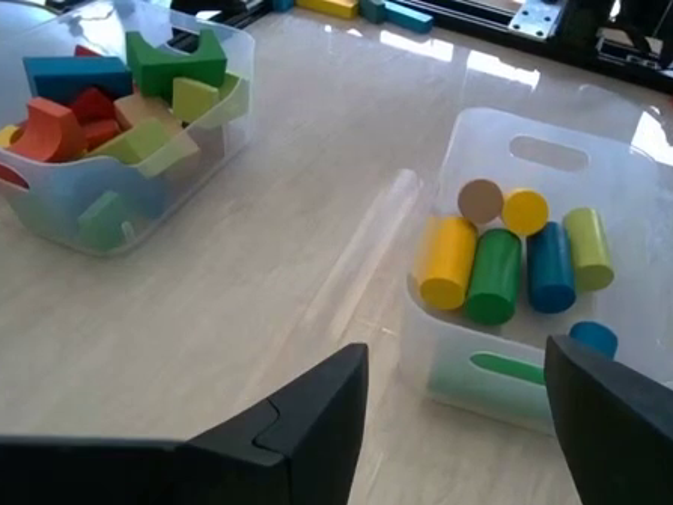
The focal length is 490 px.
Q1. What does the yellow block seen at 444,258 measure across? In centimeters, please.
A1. Roughly 3.5 cm.

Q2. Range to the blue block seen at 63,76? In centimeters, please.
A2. Roughly 32.8 cm.

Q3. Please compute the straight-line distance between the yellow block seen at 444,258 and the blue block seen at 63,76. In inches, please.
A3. Roughly 11.3 in.

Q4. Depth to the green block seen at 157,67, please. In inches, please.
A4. Roughly 13.1 in.

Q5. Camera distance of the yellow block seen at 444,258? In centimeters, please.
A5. Roughly 31.1 cm.

